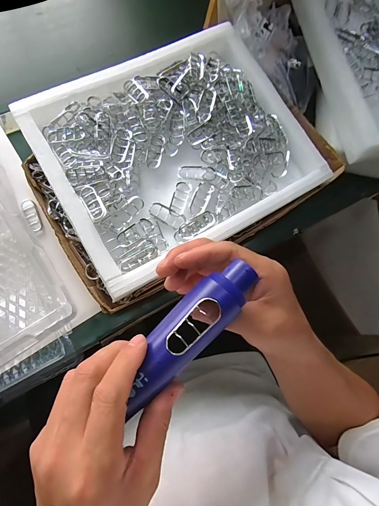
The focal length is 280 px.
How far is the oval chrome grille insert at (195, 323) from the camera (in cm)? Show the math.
Opposite edges: (167, 351), (217, 302)
Physical size ≈ 5.2 cm
Size in pixels = √((217 − 167)² + (351 − 302)²) = 70 px
Distance from the camera = focal length × physical size ÷ size in pixels = 280 × 5.2 ÷ 70 = 20.8 cm
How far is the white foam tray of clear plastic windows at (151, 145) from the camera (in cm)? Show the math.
Opposite edges: (62, 209), (278, 92)
Physical size ≈ 34.0 cm
Size in pixels = √((278 − 62)² + (209 − 92)²) = 246 px
Distance from the camera = focal length × physical size ÷ size in pixels = 280 × 34.0 ÷ 246 = 38.7 cm
